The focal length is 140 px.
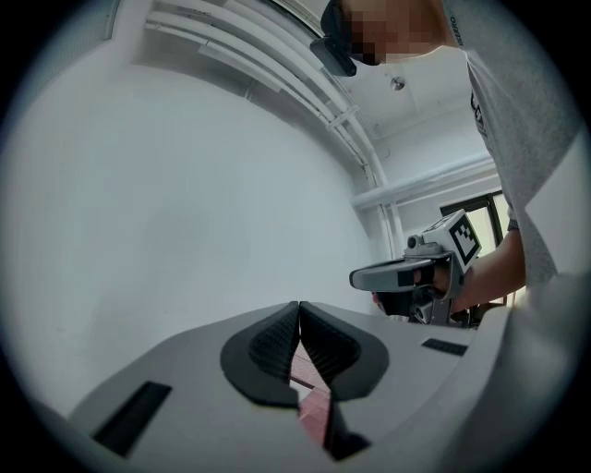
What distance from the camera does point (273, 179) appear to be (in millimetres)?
890

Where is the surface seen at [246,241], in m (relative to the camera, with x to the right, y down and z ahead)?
(-0.246, 0.038, 0.661)

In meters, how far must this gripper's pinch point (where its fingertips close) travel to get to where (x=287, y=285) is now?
0.700

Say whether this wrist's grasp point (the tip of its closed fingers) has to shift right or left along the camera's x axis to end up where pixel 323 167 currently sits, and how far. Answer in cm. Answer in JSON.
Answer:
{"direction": "right", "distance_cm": 29.4}

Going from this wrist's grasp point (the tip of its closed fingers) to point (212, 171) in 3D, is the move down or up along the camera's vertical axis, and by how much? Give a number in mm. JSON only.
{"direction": "up", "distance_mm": 370}

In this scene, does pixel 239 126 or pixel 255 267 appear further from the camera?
pixel 239 126

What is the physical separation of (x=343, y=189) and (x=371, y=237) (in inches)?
32.12

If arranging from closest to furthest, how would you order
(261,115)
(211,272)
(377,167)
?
(211,272) → (261,115) → (377,167)

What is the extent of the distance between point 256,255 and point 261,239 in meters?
0.091

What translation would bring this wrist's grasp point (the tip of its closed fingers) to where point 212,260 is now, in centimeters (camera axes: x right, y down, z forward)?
(-35.8, 5.7, 41.9)

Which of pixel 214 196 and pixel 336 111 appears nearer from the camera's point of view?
pixel 214 196

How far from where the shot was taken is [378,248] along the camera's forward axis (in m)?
1.788

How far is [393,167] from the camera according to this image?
1.672 meters

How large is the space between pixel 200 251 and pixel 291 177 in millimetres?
801

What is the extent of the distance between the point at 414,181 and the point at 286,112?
5.384 ft

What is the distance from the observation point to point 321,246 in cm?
106.8

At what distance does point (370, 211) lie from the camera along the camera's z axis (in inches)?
74.82

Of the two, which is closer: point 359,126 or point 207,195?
point 207,195

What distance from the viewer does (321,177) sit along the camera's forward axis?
1.349m

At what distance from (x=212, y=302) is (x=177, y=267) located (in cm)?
19.5

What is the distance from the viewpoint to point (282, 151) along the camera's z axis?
3.358 feet

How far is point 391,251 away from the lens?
1.573 meters

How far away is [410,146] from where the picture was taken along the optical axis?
1520mm

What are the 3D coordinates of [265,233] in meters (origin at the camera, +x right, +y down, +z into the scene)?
(-0.169, -0.003, 0.752)

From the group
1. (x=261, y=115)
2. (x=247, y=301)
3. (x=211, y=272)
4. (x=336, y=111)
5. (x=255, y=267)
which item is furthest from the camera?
(x=336, y=111)

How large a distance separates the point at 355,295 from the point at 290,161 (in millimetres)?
1377

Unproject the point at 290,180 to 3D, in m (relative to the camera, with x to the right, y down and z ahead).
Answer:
(-0.044, -0.398, 1.003)
